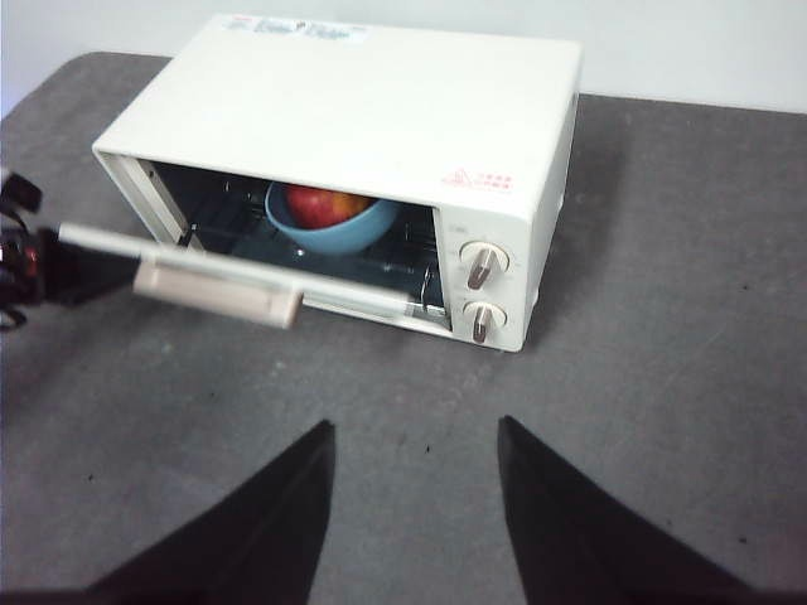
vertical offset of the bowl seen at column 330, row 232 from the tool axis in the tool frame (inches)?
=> You'd move 1.6 inches down.
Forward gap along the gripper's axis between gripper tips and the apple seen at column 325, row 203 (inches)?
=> Still 13.6 inches.
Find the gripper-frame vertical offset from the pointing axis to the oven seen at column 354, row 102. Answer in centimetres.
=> You'd move 5.5 centimetres up.
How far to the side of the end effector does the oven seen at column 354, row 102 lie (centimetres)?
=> I'd say 4.6 centimetres left.
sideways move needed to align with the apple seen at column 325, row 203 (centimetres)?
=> I'd say 7.0 centimetres left.
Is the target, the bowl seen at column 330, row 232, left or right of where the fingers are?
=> From what I can see, left.
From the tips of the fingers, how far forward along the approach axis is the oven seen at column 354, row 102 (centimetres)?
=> Something like 37.2 centimetres.
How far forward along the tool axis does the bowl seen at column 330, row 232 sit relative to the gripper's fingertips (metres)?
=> Estimated 0.341 metres.
